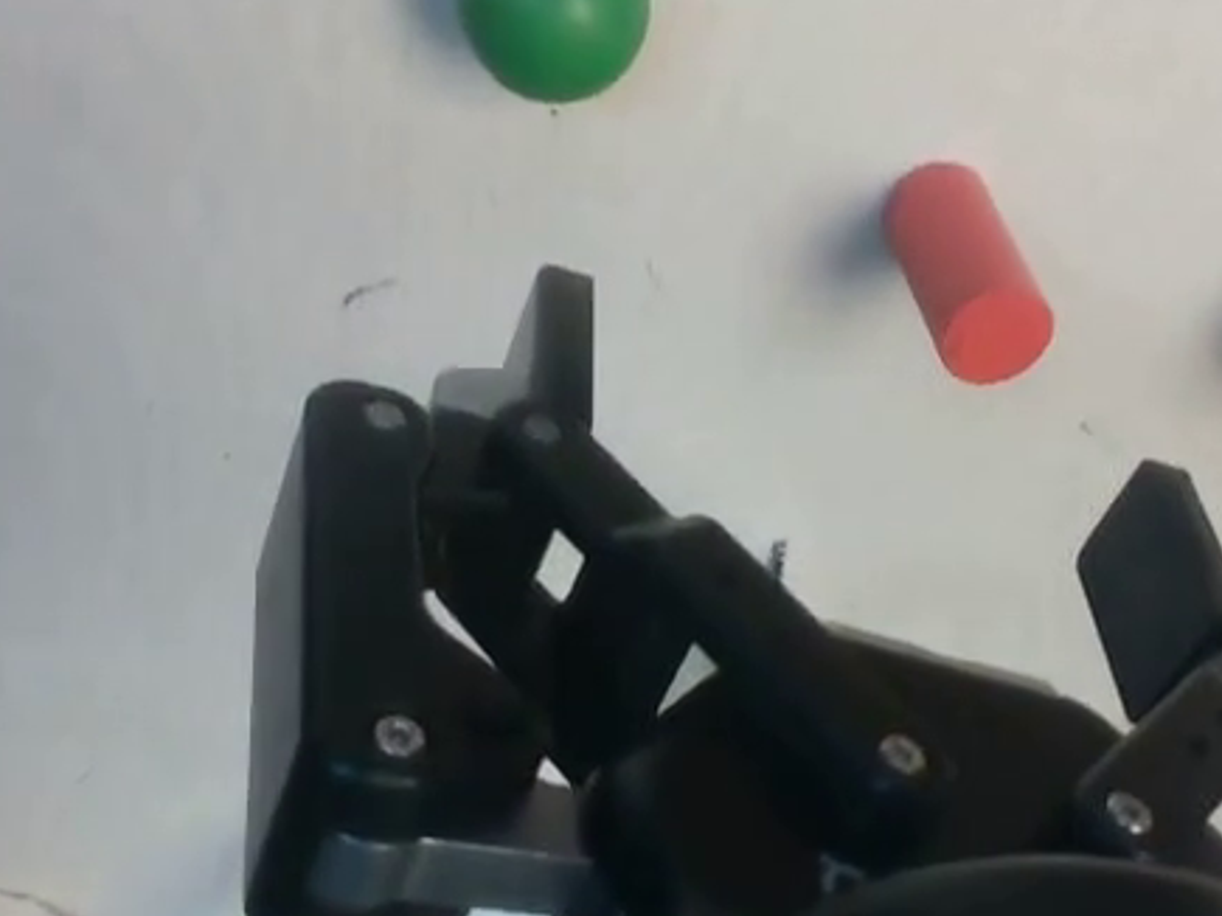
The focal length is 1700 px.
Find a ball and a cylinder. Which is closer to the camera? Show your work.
Ball: pixel (557, 12), depth ≈ 37.1 cm
Cylinder: pixel (967, 273), depth ≈ 42.4 cm
Comparison: 37.1 < 42.4
Closer to the camera: ball
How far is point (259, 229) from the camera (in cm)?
44.7
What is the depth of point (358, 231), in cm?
45.0
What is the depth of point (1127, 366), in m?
0.516
